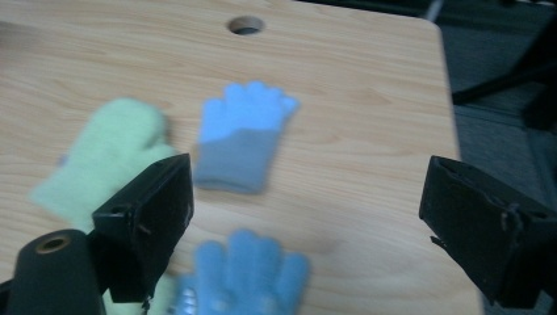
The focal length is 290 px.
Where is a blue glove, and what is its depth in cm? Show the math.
Position in the image: (248, 280)
Edge pixels: (196, 272), (308, 272)
Span in pixels = 308 - 196 = 112 px
True span ~ 7.2 cm
Depth = focal length * true span / span in pixels = 290 * 7.2 / 112 = 18.6 cm
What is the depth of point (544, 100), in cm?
103.8
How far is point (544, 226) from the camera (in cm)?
5.7
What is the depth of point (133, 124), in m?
0.24
